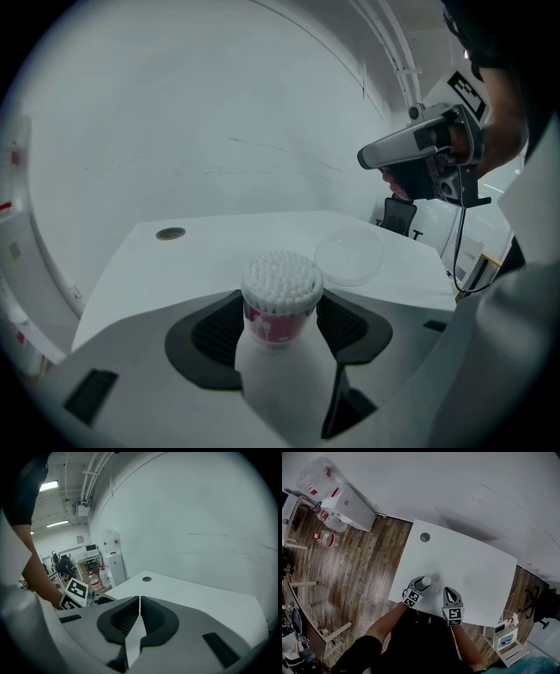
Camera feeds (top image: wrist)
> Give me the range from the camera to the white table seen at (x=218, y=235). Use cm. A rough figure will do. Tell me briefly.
The camera sees the white table seen at (x=218, y=235) at a depth of 28 centimeters.
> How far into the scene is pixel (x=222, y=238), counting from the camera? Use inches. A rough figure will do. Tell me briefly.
The distance between the lens and pixel (x=222, y=238) is 11 inches.
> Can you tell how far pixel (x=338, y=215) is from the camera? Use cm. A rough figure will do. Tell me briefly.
In this image, the depth of pixel (x=338, y=215) is roughly 68 centimeters.
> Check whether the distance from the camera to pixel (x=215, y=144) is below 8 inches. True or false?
false
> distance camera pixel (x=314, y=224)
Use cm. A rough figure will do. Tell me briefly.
Looking through the camera, pixel (x=314, y=224) is about 47 centimeters away.
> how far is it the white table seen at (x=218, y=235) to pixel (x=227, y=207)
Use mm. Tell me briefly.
The distance separating the white table seen at (x=218, y=235) and pixel (x=227, y=207) is roughly 371 millimeters.
